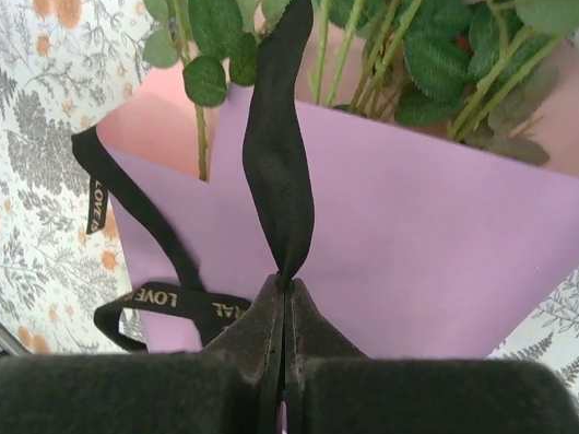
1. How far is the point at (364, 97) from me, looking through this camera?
approx. 0.246 m
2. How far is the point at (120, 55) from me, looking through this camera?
approx. 0.371 m
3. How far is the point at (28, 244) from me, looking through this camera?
approx. 0.507 m
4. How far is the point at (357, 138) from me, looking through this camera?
approx. 0.222 m
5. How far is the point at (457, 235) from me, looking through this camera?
approx. 0.207 m
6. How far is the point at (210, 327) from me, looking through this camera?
approx. 0.295 m
